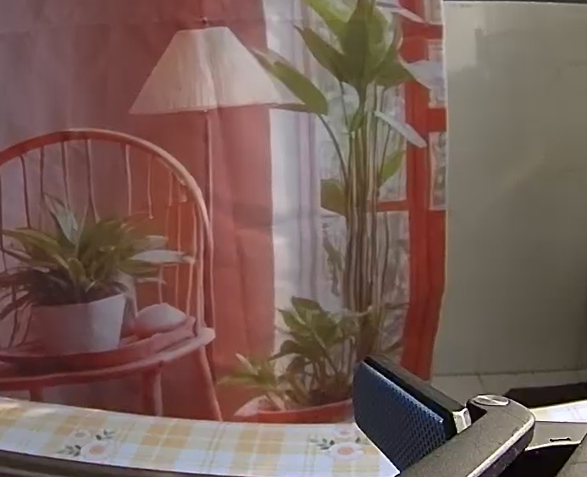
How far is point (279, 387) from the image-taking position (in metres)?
1.123

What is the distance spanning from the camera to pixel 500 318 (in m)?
1.614

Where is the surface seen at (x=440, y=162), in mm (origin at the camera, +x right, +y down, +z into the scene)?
(283, -140, 1181)

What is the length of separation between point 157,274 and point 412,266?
19.75 inches

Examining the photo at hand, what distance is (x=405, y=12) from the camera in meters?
1.062

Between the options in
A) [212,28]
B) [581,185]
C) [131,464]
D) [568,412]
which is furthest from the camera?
[581,185]

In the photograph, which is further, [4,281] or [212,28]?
[212,28]

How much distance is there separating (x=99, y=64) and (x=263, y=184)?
321mm

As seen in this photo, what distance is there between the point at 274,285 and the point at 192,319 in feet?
0.502

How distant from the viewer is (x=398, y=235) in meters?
1.161

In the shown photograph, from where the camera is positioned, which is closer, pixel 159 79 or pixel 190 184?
pixel 159 79

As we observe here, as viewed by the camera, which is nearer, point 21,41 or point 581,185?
point 21,41

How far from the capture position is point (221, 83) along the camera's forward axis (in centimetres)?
91.5

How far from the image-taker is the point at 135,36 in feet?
2.727

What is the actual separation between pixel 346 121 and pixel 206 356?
45.3cm

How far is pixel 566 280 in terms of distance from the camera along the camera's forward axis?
1.576m

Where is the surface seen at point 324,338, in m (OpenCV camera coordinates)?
(0.060, 0.179, 1.140)

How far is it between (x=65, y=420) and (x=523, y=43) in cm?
132.4

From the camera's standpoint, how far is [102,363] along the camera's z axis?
0.924 metres

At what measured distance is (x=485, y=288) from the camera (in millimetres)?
1592

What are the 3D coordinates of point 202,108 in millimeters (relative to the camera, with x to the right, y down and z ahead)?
(-130, -190, 910)

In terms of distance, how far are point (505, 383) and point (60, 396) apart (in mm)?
1211

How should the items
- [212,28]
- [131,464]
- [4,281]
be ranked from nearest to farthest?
[131,464] < [4,281] < [212,28]
